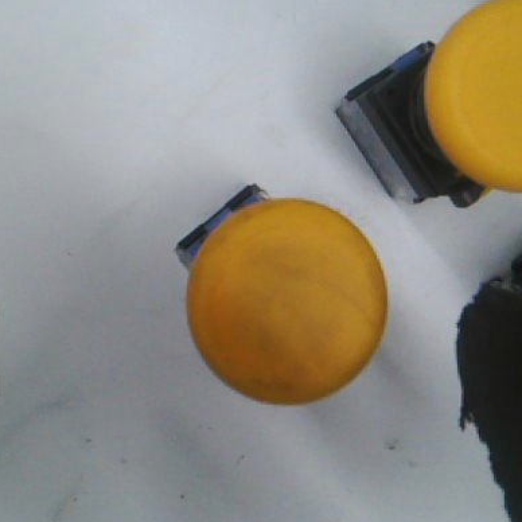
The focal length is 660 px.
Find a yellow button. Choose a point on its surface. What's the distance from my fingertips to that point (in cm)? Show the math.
Where the fingertips would meet: pixel (230, 375), depth: about 11.6 cm
Yellow button: pixel (287, 295), depth: about 12.3 cm
Ahead = object depth - fingertip depth = 12.3 - 11.6 = 0.7 cm
Right of the fingertips: about 1.1 cm
Down from the fingertips: about -1.3 cm
Straight-line distance = sqrt(ahead^2 + right^2 + down^2) = sqrt(0.7^2 + 1.1^2 + (-1.3)^2) = 1.8 cm
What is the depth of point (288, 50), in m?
0.200
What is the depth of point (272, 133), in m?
0.199
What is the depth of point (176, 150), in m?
0.197
